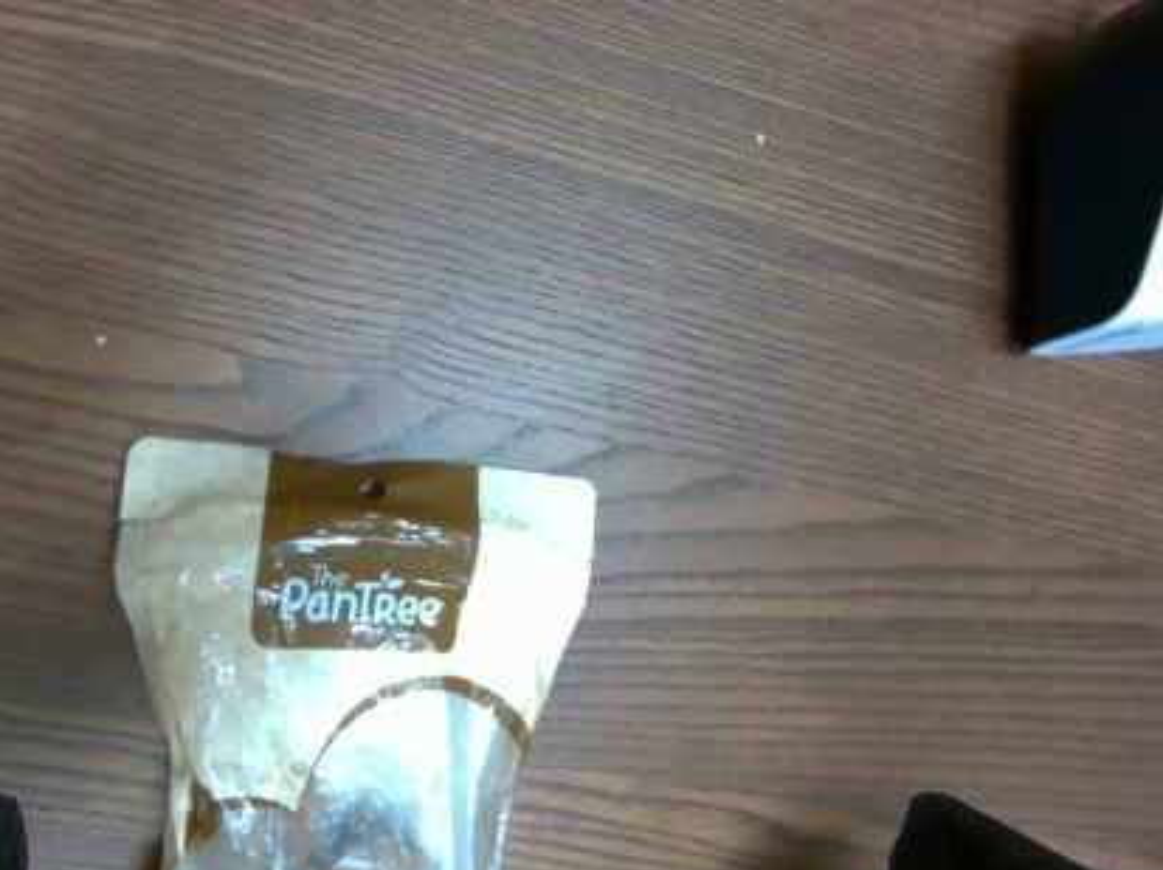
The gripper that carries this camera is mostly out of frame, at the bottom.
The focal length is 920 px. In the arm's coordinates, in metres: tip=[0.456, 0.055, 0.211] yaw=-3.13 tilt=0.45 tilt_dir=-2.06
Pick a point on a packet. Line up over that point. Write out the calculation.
Packet: pixel (353, 592)
Going straight down, the gripper lands at: (301, 577)
Gap right in the picture ≈ 0.016 m
Gap up in the picture ≈ -0.005 m
Picture right, in the arm's axes = (cos(yaw), sin(yaw)) = (cos(-3.13), sin(-3.13)) = (-1.000, -0.012)
Picture up, in the arm's axes = (-sin(yaw), cos(yaw)) = (0.012, -1.000)
Move = gap right × picture right + gap up × picture up = 0.016 × (-1.000, -0.012) + (-0.005) × (0.012, -1.000) = (-0.016, 0.005) m
Goal = tip + move = (0.456, 0.055) + (-0.016, 0.005) = (0.440, 0.060) m
Length of the move = √((-0.016)² + 0.005²) = 0.017 m
Lined up before moving (within 0.02 m)? 0.017 < 0.02, so yes
